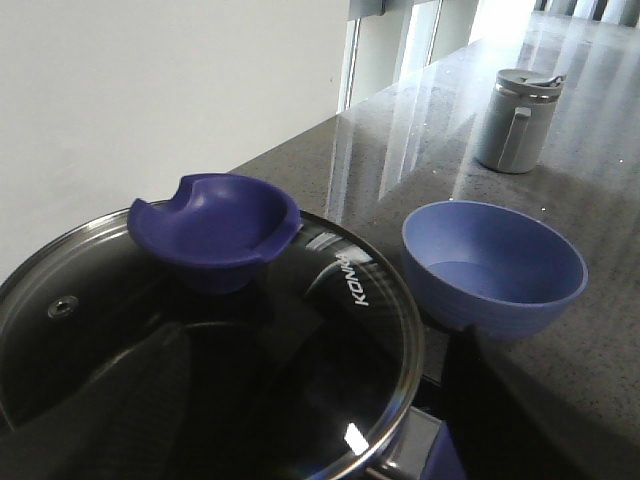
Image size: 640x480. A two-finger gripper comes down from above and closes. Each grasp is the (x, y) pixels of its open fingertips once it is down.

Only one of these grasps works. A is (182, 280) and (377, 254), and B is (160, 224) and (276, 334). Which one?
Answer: B

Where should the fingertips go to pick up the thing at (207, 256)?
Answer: [[112, 260], [309, 237]]

